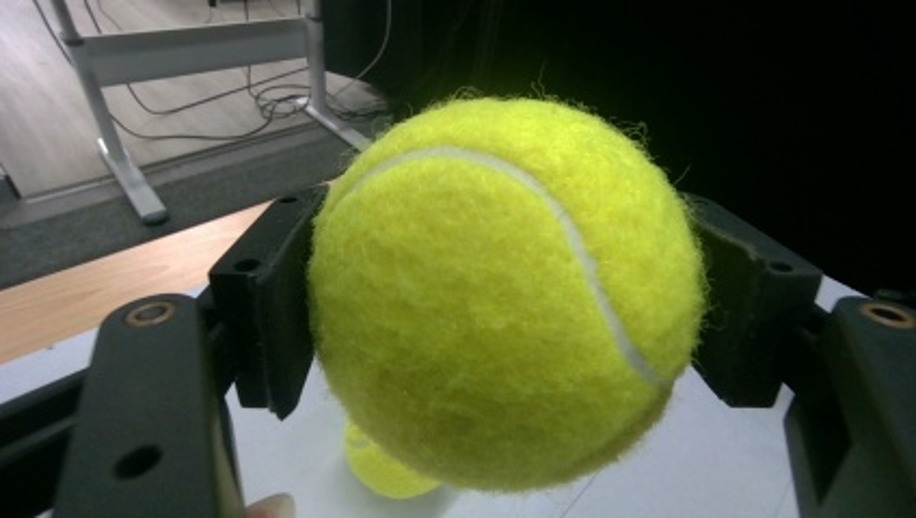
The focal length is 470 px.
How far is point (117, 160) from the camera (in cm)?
156.1
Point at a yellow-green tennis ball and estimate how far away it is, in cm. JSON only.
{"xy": [392, 480], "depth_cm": 24.0}
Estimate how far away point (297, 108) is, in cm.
211.8
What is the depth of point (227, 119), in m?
1.991
